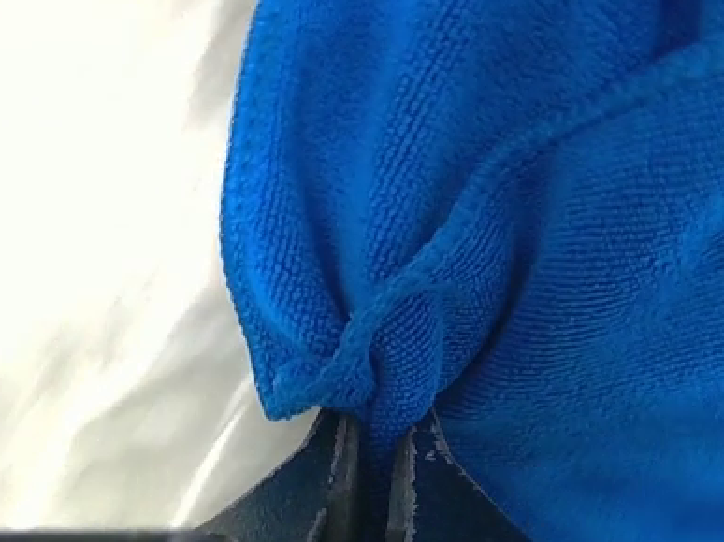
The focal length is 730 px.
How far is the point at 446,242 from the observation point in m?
0.128

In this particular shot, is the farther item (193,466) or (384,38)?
(193,466)

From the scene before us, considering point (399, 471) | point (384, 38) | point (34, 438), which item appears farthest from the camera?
point (34, 438)

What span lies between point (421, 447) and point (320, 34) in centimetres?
6.9

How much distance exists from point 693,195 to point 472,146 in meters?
0.040

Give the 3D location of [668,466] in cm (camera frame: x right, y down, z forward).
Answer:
(6.5, 4.1, 14.7)

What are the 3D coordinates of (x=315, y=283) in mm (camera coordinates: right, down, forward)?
(-8, 2, 129)

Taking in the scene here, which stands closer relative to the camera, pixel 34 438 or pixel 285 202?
pixel 285 202

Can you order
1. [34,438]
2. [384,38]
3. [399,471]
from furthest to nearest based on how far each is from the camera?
1. [34,438]
2. [384,38]
3. [399,471]

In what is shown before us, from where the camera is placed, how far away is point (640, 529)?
156mm

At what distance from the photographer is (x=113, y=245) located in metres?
0.140

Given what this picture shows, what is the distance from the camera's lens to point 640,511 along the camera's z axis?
154mm

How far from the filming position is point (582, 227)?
0.130 metres

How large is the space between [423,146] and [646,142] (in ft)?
0.127

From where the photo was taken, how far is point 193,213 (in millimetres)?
139

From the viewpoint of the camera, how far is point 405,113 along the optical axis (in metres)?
0.126

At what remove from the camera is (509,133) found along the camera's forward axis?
0.427 ft

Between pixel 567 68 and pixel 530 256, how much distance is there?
34 mm

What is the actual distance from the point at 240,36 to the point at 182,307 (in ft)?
0.170

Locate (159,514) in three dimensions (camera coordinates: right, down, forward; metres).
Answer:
(-0.045, 0.054, 0.162)

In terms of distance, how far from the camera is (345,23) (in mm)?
124
